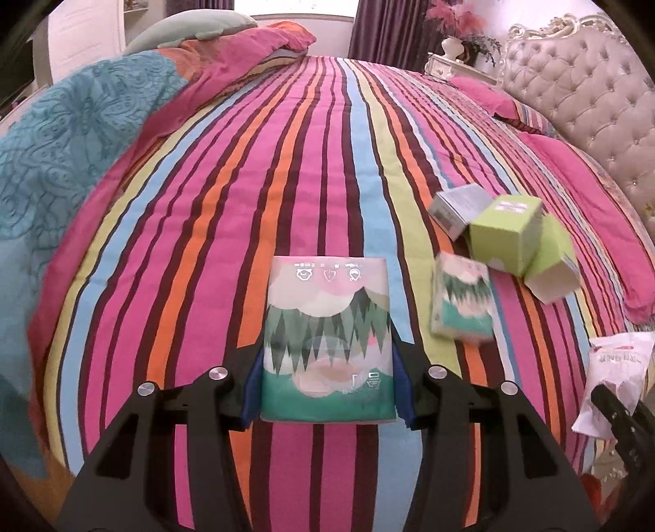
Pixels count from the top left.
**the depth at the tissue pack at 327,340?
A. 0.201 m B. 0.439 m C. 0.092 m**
C. 0.092 m

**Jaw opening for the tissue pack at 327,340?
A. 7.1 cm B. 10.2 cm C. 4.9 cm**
C. 4.9 cm

